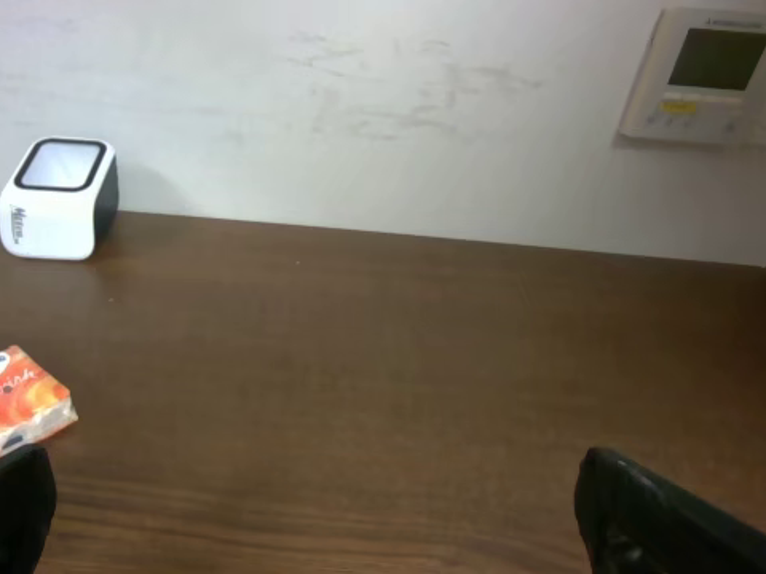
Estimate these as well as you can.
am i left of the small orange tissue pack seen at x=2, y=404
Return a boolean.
False

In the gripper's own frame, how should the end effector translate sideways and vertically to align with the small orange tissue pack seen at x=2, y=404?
17.8 cm to the left, 11.4 cm down.

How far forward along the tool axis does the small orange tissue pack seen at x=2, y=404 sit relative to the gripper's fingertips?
~16.8 cm.

